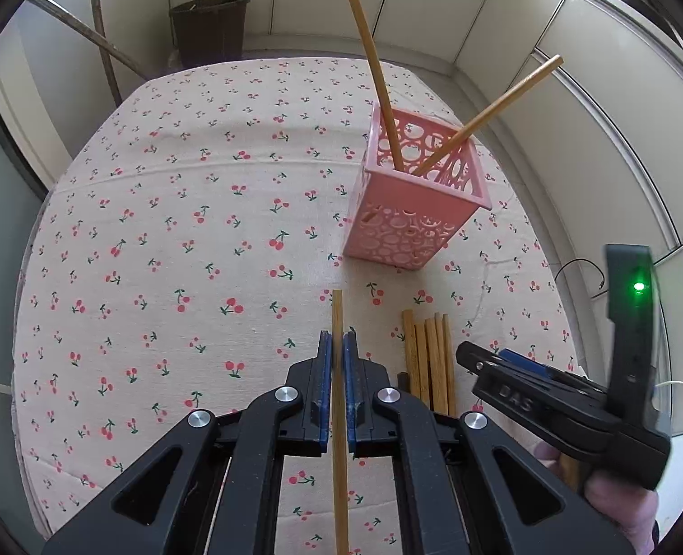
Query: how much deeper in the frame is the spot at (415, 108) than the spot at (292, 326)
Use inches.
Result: 5.2 in.
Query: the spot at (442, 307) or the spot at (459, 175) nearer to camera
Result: The spot at (459, 175).
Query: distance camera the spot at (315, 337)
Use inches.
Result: 7.8 in.
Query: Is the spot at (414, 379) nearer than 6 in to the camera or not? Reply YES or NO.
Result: NO.
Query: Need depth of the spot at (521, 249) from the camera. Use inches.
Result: 10.9 in.
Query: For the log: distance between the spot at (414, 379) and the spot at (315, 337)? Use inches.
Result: 3.2 in.
